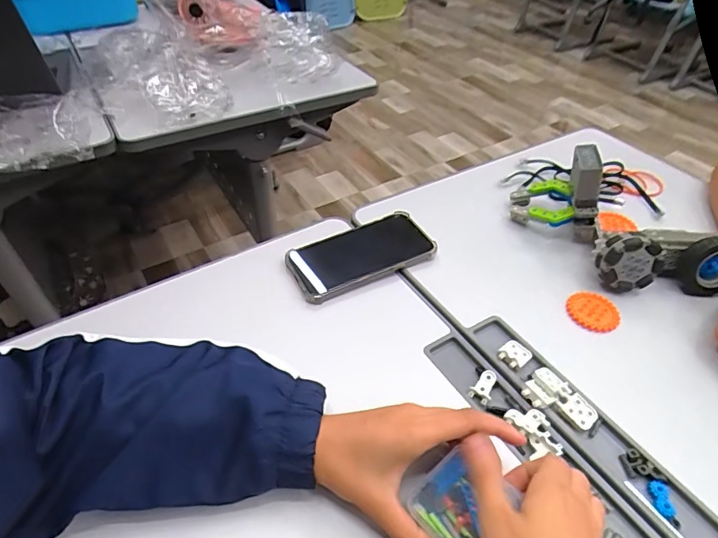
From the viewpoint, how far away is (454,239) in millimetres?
631

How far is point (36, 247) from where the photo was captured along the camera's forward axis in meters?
1.21

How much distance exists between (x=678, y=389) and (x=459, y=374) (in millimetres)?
205

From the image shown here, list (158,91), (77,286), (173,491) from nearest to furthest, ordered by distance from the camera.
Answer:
(173,491) < (158,91) < (77,286)

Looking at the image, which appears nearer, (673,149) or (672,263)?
(672,263)

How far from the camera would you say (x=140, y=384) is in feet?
1.14

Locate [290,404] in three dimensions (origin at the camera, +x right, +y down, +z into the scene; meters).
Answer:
(-0.052, 0.103, 0.348)

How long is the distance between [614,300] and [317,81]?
648mm

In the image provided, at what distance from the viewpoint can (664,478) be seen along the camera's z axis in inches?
14.57

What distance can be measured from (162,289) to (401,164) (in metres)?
1.58

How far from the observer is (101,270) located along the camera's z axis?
1238 millimetres

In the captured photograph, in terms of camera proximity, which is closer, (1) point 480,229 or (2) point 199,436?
(2) point 199,436

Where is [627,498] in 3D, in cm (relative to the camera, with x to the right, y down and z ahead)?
(20.8, 17.9, 36.5)

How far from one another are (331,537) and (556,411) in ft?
0.72

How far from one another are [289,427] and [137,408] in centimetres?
11.4

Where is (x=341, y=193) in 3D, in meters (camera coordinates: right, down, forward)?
(-0.070, -0.297, 1.805)

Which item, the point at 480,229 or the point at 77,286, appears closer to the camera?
the point at 480,229

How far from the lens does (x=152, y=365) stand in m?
0.37

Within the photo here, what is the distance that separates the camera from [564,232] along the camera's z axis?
0.57 metres

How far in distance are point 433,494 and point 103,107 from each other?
76.8 cm

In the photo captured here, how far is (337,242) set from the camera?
54.9 centimetres

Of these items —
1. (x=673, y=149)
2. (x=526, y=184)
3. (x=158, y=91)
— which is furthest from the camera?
(x=673, y=149)

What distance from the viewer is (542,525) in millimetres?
263
